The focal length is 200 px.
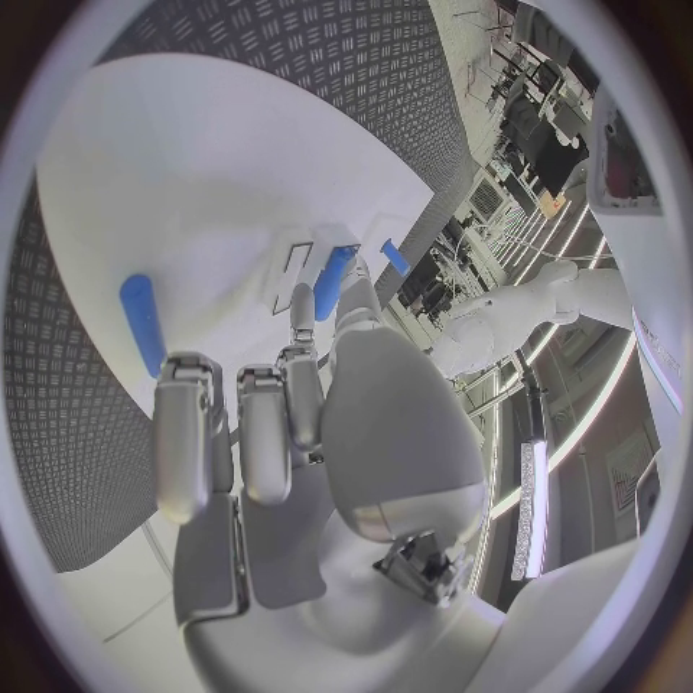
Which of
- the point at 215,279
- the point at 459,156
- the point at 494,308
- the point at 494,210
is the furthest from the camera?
the point at 494,210

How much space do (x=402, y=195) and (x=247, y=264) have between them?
18.5 cm

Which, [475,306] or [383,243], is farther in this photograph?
[475,306]

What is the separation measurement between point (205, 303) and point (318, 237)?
0.269 feet

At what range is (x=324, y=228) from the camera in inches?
5.42

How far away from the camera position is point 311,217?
0.122 metres

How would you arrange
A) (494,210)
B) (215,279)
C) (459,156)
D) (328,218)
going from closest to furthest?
(215,279)
(328,218)
(459,156)
(494,210)

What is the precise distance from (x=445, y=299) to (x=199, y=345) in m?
1.994

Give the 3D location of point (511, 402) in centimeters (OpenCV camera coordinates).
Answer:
(212.4, 55.8, 179.8)

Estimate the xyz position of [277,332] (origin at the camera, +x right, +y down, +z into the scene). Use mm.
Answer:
(-66, -11, 203)

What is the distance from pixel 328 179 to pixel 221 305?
0.314 feet

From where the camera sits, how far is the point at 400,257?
237mm

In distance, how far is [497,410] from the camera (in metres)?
1.773

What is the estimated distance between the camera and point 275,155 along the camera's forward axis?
2.87 inches

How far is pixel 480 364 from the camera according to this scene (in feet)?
0.926

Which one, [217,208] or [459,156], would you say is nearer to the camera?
[217,208]

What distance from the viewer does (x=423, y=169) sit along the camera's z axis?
0.615 ft

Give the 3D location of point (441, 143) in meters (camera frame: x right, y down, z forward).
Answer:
(0.121, -0.193, 0.164)

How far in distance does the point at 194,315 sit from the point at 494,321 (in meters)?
0.411

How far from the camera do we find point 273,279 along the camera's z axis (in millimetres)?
131

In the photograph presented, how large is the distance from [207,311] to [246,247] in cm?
4.1

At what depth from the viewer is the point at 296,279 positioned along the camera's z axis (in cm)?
14.1
